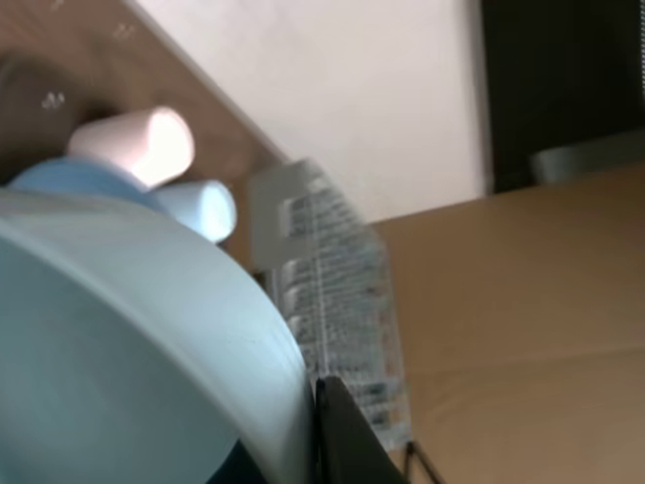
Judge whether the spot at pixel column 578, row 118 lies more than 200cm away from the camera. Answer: nope
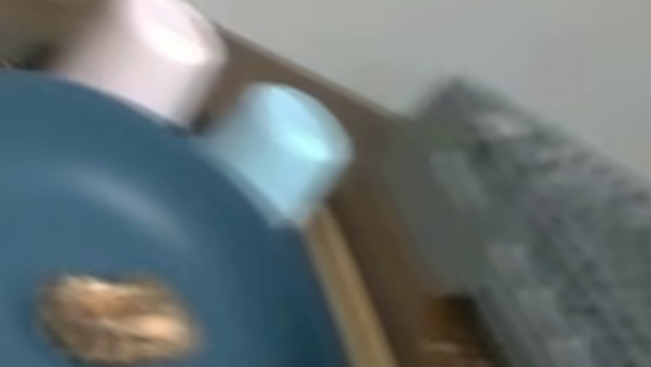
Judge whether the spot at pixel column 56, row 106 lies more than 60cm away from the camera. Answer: nope
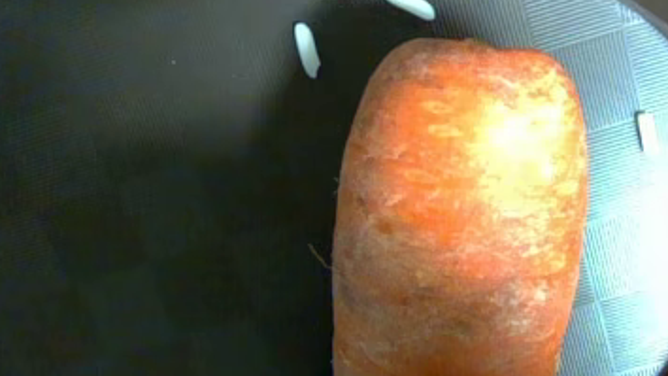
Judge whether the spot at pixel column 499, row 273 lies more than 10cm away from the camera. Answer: nope
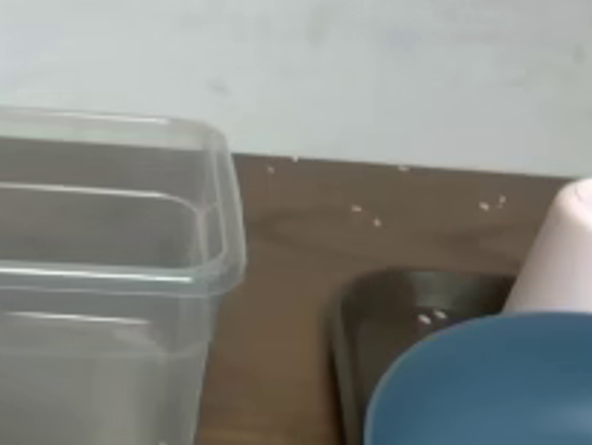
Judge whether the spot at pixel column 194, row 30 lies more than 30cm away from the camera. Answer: yep
